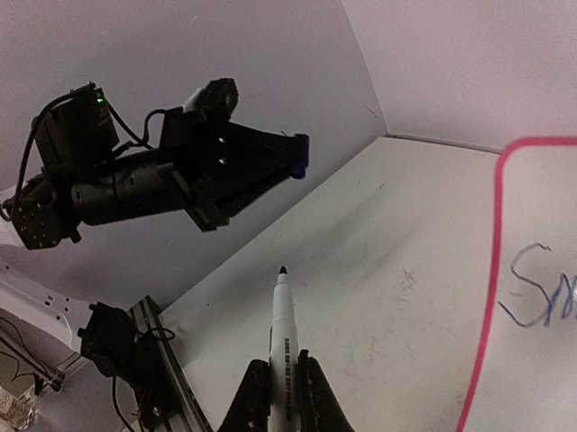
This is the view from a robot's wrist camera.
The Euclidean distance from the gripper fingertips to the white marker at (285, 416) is 0.023 m.
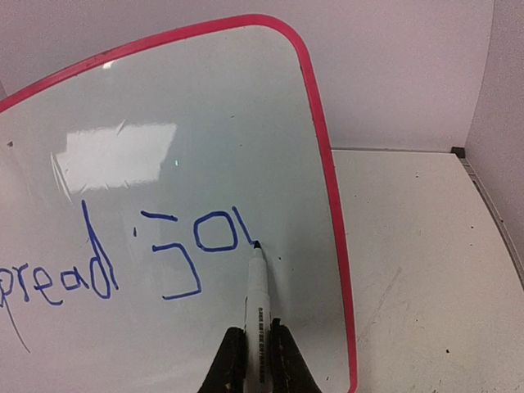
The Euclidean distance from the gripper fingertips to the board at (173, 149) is 0.089 m.
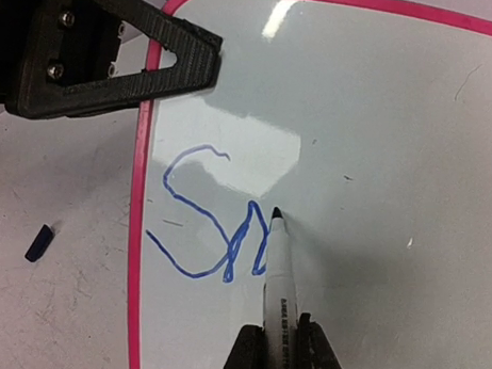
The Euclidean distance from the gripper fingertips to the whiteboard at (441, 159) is 0.086 m.
